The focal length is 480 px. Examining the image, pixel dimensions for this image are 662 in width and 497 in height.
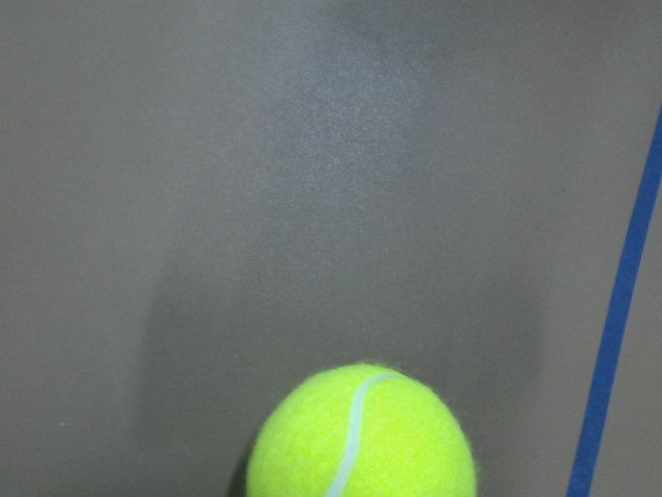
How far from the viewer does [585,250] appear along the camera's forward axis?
0.699 ft

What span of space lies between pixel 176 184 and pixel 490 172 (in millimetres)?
134

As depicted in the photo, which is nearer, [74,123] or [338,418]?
[338,418]

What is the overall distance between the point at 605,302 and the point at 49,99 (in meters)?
0.245

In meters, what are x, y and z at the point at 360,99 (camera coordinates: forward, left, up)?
(0.208, -0.013, 0.064)

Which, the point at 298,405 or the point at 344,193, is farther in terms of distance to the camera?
the point at 344,193

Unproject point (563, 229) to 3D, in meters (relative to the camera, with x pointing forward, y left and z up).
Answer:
(0.213, -0.104, 0.008)

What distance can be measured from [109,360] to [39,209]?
2.45 inches

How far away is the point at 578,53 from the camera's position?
229mm

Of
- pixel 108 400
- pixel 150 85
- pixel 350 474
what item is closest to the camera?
pixel 350 474

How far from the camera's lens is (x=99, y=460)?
169mm

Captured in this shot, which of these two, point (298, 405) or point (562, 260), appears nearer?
point (298, 405)

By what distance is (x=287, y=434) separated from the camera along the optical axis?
0.139 meters

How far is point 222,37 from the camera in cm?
20.1

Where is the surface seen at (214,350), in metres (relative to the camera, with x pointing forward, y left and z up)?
(0.181, 0.043, -0.039)

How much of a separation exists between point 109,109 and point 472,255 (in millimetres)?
159

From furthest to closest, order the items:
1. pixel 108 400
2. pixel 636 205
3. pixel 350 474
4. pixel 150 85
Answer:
pixel 636 205
pixel 150 85
pixel 108 400
pixel 350 474

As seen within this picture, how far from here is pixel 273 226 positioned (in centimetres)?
19.2

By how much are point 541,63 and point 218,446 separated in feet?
0.716

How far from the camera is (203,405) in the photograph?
0.178m

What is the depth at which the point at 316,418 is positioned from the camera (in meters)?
0.137

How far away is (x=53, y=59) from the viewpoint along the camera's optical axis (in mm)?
188

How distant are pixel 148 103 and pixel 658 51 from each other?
0.244m
